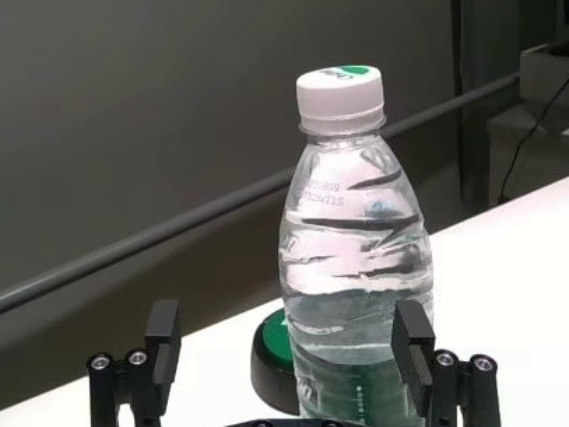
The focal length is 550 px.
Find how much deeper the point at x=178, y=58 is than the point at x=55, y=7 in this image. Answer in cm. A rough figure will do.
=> Approximately 14 centimetres.
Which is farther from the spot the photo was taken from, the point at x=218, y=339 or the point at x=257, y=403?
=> The point at x=218, y=339.
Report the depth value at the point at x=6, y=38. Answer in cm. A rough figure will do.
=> Approximately 67 centimetres.
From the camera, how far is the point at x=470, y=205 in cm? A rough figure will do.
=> Approximately 158 centimetres.
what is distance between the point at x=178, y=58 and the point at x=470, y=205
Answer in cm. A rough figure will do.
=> Approximately 104 centimetres.
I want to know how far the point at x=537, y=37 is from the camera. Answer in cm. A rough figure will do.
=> Approximately 119 centimetres.
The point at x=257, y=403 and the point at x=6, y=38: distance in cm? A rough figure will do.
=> Approximately 57 centimetres.
